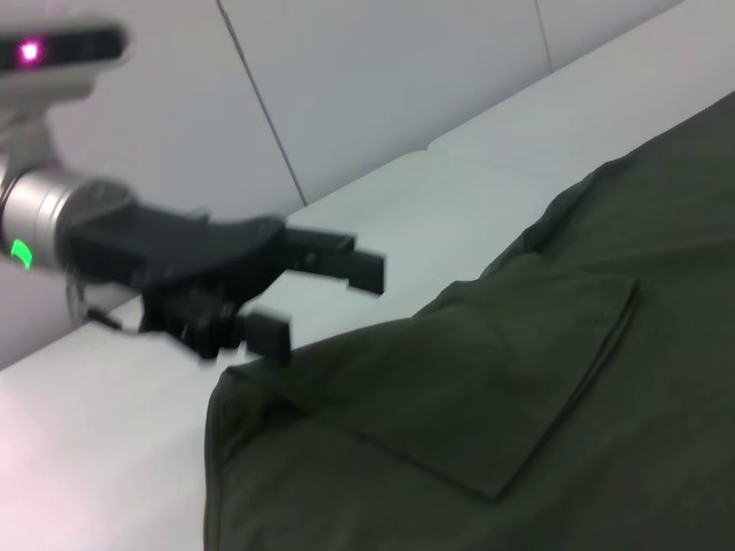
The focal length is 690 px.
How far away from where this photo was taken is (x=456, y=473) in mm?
361

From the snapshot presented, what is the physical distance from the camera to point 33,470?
20.89 inches

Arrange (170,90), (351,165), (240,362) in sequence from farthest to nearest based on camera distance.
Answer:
(351,165) > (170,90) > (240,362)

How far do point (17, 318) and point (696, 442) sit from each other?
676mm

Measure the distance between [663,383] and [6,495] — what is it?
458 millimetres

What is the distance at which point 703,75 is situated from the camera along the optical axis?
72.5cm

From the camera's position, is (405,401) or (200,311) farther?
(405,401)

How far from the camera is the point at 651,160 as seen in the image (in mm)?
598

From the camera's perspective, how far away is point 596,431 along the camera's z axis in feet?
1.156

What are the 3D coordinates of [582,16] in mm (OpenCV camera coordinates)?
(277, -347, 935)

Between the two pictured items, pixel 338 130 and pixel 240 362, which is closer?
pixel 240 362

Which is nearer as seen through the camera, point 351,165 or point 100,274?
point 100,274

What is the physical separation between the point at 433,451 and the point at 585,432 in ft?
0.266

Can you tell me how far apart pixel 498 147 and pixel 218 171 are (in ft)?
1.026

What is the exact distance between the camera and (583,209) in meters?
0.561

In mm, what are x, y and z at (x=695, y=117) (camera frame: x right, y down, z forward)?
(293, -145, 641)

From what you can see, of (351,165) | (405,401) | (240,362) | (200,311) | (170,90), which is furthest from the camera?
(351,165)

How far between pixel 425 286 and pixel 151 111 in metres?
0.375

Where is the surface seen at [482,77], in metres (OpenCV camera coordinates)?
(0.139, -0.256, 0.897)

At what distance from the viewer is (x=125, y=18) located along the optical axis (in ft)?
2.282

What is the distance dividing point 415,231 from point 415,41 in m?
0.304

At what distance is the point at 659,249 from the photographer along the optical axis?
46.7 centimetres

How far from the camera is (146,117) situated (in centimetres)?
73.3
